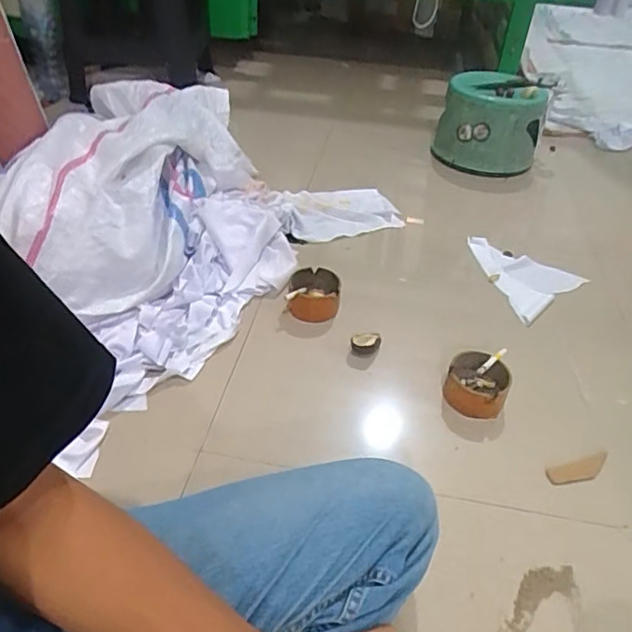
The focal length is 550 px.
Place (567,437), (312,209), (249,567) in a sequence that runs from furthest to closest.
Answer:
(312,209) → (567,437) → (249,567)

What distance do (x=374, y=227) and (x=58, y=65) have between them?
3.962 feet

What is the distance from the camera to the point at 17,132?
98.8 centimetres

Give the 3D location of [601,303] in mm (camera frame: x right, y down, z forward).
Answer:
(505, -22, 965)

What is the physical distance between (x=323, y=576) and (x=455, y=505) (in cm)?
24.8

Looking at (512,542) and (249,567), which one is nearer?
(249,567)

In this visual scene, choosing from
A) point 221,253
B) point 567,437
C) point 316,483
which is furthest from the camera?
point 221,253

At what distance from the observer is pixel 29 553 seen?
1.123ft

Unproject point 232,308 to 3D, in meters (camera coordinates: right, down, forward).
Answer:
(-0.134, -0.013, 0.876)

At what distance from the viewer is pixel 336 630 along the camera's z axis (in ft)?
1.417

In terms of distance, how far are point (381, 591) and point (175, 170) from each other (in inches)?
33.09

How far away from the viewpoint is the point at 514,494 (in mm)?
649

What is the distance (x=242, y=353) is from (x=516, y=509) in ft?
1.392

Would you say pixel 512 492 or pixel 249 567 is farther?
pixel 512 492

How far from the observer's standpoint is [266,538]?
448 mm

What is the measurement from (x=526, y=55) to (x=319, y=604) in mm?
1958

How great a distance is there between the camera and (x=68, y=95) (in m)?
1.696

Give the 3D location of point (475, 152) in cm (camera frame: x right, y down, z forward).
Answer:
(38.4, -39.3, 131.6)

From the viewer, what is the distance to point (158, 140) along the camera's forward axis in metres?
0.964

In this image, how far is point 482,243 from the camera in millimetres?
1071

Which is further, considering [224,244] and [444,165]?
[444,165]

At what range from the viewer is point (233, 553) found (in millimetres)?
439

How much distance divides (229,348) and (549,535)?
0.482 metres
